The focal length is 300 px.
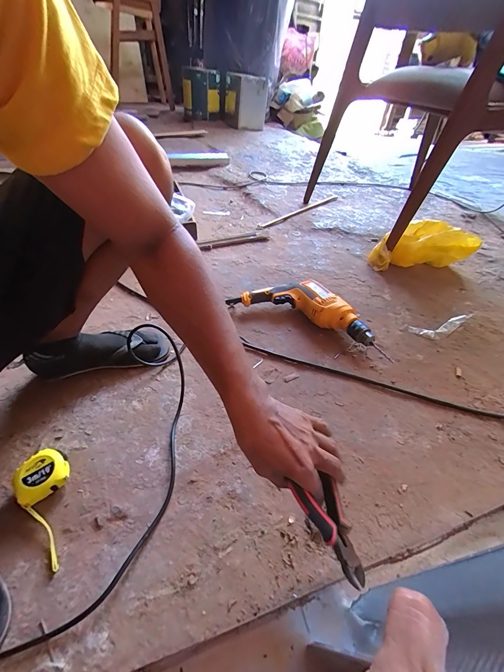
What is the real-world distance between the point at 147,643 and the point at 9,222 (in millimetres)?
507

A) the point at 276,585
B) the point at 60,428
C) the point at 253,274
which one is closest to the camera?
the point at 276,585

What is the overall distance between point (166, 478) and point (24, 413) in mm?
293

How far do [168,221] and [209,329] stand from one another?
0.399ft

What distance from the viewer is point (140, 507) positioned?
421mm

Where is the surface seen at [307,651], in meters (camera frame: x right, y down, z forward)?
(0.061, 0.344, 0.321)

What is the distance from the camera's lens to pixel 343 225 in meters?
1.14

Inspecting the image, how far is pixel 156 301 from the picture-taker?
1.148ft

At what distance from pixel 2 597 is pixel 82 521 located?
9.6cm

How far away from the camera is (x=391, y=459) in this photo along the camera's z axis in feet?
1.58

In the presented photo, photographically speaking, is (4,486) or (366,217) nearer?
(4,486)

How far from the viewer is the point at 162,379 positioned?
58.4 centimetres

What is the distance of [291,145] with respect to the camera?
6.174 feet

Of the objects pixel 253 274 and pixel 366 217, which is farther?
pixel 366 217

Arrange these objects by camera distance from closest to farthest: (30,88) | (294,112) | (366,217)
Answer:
(30,88) → (366,217) → (294,112)

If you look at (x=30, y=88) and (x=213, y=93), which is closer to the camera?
(x=30, y=88)

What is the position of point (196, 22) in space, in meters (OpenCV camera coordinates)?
(-0.384, -2.162, 2.037)

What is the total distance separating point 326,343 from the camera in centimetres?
67.9

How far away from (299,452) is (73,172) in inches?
13.13

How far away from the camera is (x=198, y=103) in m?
1.98

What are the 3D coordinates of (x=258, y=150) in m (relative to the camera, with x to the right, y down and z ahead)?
(0.039, -1.090, 1.732)

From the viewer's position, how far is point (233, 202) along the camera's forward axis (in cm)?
127.8

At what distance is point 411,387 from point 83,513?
600mm
